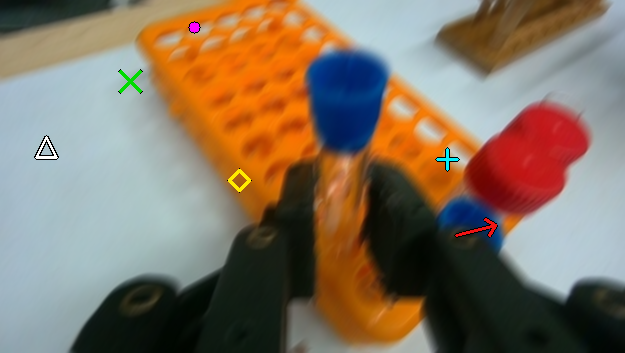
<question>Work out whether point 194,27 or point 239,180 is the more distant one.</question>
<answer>Point 194,27</answer>
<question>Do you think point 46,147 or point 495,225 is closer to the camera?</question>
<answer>Point 495,225</answer>
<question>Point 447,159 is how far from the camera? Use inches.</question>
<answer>Approximately 7.0in</answer>
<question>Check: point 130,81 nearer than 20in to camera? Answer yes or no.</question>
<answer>Yes</answer>
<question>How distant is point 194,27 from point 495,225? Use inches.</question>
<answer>Approximately 9.3in</answer>
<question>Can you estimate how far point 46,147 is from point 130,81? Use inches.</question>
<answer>Approximately 3.1in</answer>
